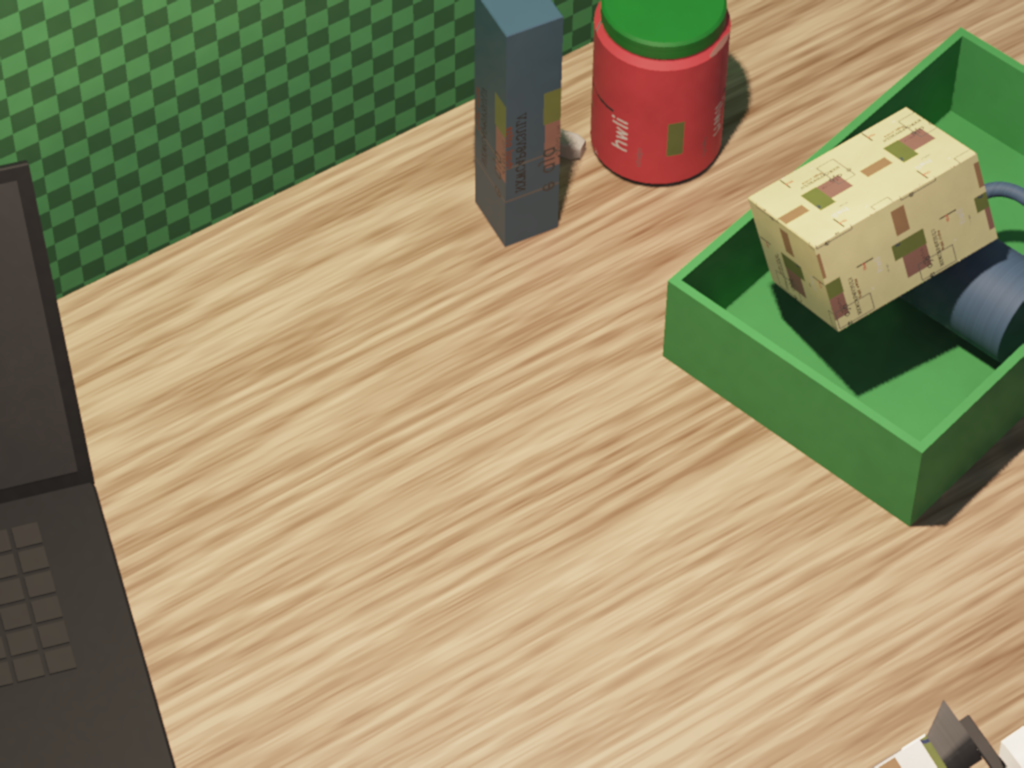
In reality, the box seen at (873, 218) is 0.1 m wide.
